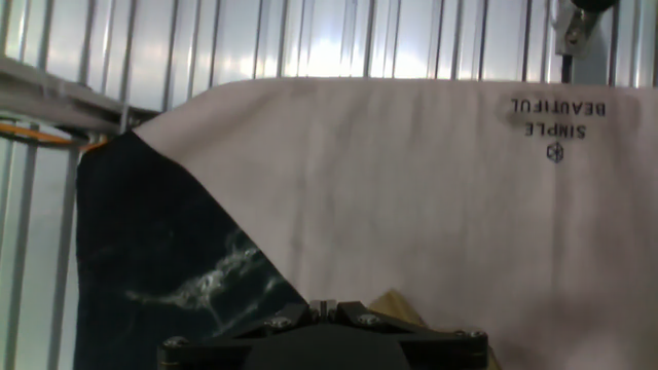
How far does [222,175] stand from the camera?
413 millimetres

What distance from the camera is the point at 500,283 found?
0.405 meters

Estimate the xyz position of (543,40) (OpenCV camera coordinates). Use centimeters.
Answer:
(18.9, -12.5, 41.8)

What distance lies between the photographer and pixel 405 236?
1.342 ft

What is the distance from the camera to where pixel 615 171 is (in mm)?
407

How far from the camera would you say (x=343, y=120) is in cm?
41.4

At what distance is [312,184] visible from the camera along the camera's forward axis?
412 millimetres

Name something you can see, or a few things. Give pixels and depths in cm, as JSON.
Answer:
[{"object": "box", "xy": [396, 306], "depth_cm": 38.9}]

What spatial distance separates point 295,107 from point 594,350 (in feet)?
1.097

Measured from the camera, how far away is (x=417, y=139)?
0.412 meters

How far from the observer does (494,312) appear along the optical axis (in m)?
0.405

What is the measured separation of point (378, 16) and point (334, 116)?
3.92 inches

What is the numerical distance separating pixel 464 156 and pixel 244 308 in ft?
0.772

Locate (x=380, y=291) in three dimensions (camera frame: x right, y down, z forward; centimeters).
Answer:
(4.3, 9.7, 40.8)

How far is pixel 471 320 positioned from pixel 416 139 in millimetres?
165
